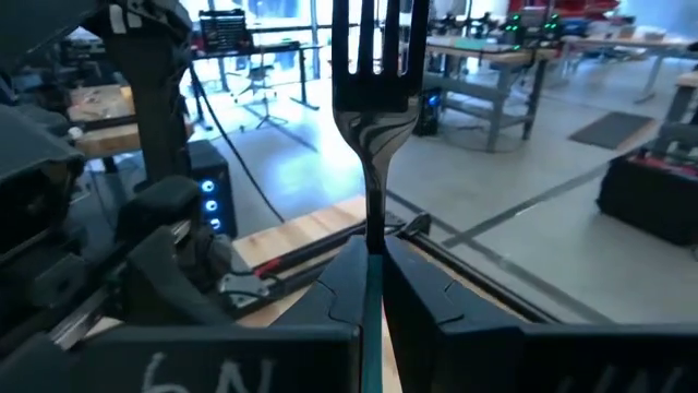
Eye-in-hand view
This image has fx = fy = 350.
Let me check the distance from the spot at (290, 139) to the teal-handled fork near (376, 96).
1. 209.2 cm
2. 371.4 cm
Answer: 2. 371.4 cm
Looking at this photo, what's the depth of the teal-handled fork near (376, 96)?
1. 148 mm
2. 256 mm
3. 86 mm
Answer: 3. 86 mm
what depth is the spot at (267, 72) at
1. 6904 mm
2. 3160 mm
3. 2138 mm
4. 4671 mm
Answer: 4. 4671 mm
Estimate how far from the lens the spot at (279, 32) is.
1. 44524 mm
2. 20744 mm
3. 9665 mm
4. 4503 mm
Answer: 4. 4503 mm
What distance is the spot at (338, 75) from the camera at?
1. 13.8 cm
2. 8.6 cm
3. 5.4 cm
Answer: 2. 8.6 cm
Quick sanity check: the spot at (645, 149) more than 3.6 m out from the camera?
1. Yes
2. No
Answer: 2. No
